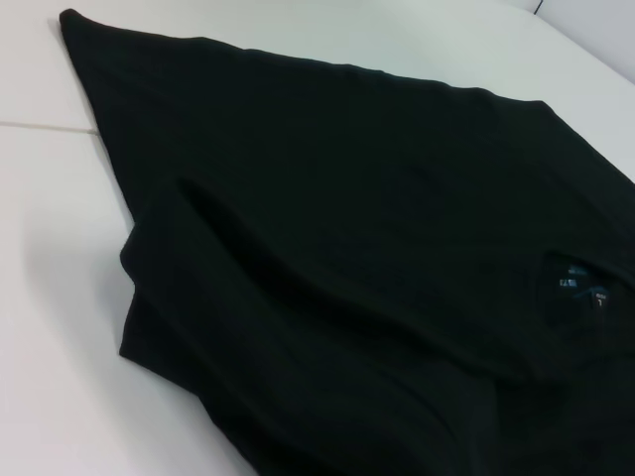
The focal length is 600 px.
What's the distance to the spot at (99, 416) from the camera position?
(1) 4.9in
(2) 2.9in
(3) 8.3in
(3) 8.3in
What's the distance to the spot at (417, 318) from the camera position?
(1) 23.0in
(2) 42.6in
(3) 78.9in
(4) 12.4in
(4) 12.4in
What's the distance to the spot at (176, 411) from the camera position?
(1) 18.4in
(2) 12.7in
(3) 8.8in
(3) 8.8in
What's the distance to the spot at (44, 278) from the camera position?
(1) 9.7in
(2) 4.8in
(1) 9.7in
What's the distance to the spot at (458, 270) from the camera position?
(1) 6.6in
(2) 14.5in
(2) 14.5in
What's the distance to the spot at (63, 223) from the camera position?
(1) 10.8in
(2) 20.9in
(1) 10.8in
